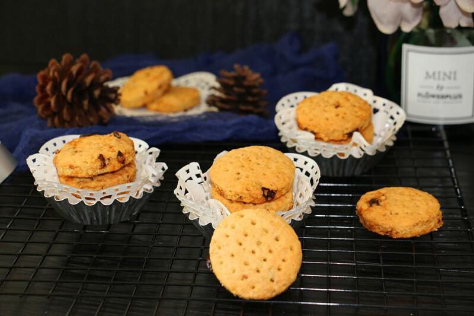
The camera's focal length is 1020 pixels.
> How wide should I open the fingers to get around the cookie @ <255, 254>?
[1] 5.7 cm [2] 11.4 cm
[1] 5.7 cm
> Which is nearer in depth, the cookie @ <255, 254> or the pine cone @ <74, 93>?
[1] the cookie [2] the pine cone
[1] the cookie
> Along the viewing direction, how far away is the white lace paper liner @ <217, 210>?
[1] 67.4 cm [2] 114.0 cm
[1] 67.4 cm
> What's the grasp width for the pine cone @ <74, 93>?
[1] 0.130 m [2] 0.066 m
[2] 0.066 m
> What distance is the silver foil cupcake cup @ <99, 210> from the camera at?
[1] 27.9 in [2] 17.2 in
[1] 27.9 in
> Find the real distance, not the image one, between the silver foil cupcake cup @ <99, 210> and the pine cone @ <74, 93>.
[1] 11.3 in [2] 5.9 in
[2] 5.9 in
